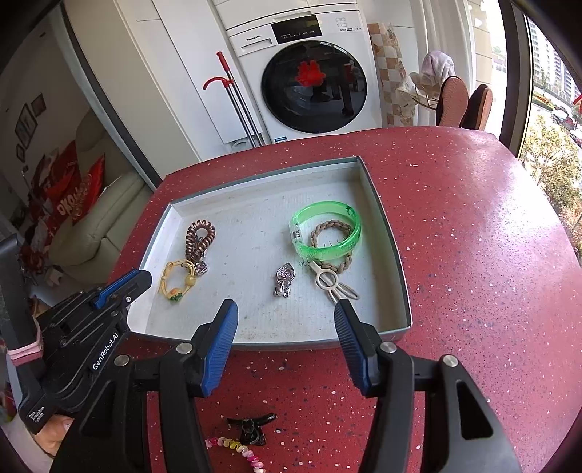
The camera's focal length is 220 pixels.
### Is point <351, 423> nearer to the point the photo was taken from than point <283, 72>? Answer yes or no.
yes

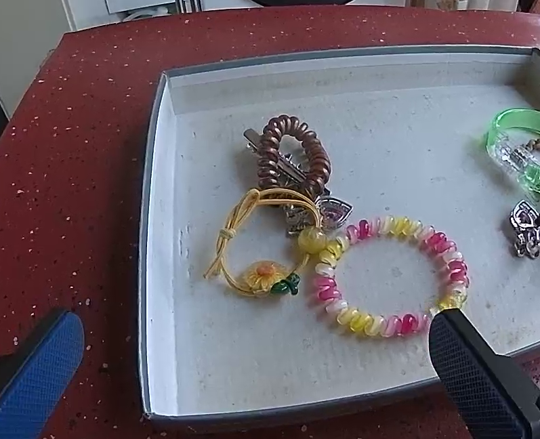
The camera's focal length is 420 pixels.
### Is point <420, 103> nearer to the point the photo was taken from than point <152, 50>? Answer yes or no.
yes

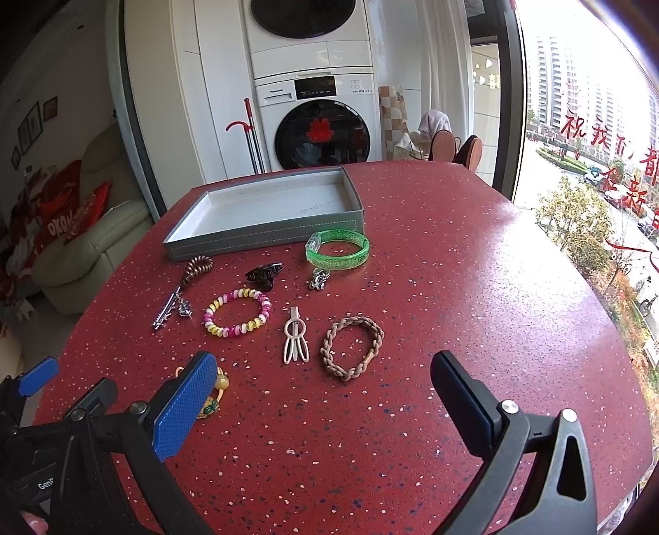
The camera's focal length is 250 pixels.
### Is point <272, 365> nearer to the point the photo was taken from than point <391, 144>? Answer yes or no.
yes

